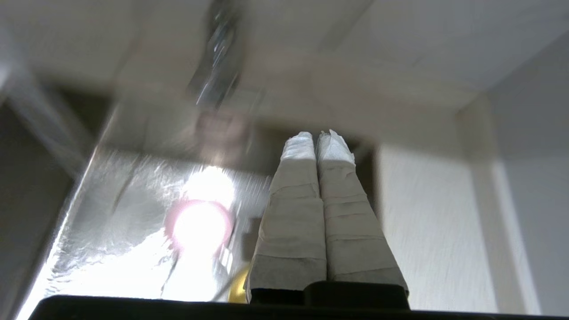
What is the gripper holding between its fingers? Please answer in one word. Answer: Nothing
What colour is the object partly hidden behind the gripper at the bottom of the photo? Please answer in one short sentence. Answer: The partly hidden object is yellow.
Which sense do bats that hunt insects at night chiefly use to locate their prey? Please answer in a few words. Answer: Hearing, through echolocation
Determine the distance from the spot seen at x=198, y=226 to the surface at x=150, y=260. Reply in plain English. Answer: It's about 9.2 cm.
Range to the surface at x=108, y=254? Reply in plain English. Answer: About 46.0 cm.
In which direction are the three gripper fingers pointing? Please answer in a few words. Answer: Only two fingers, pointing upward
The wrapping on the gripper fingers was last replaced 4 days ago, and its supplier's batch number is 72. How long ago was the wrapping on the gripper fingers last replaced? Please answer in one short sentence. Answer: The wrapping was last replaced 4 days ago.
